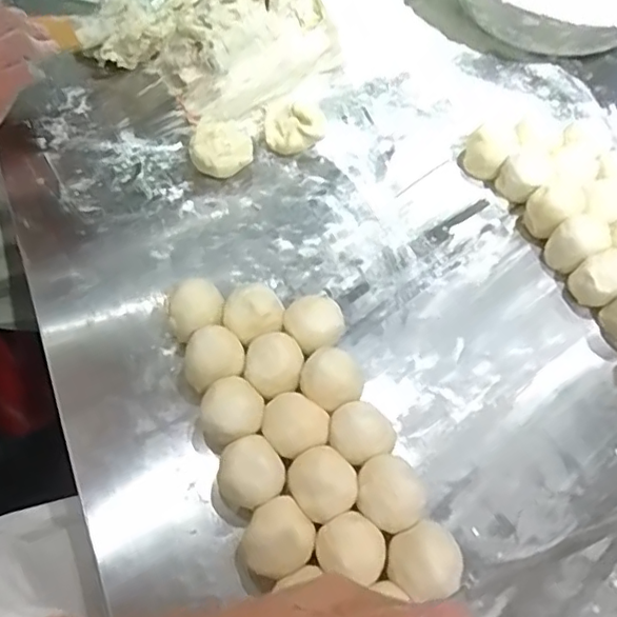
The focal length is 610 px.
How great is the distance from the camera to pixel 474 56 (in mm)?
653

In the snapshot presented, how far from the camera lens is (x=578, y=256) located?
50.4 cm

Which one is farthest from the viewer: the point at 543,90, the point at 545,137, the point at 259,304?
the point at 543,90

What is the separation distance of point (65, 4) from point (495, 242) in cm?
54.2

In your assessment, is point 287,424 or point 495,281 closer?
point 287,424

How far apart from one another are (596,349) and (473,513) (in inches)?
6.88

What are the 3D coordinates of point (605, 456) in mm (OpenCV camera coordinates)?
(210, 105, 456)

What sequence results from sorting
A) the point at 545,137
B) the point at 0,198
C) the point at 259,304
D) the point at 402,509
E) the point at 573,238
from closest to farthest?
1. the point at 402,509
2. the point at 259,304
3. the point at 573,238
4. the point at 545,137
5. the point at 0,198

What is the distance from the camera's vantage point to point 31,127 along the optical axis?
552 mm

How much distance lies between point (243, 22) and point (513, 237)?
321 millimetres

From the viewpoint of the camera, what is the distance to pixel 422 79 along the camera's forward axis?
633mm

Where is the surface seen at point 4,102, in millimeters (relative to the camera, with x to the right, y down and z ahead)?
(-278, -188, 530)

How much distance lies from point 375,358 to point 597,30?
40.4cm

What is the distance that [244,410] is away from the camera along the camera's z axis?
397 millimetres

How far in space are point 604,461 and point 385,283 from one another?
0.202m

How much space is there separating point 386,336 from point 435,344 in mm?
38

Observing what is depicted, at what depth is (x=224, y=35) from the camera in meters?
0.567

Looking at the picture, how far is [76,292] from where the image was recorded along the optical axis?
47.8cm

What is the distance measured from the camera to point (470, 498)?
428 millimetres

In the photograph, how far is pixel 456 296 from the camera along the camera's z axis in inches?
20.06

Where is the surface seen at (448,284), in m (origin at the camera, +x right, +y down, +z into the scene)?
(0.113, -0.020, 0.514)

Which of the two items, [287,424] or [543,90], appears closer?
[287,424]

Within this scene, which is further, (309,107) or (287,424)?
(309,107)
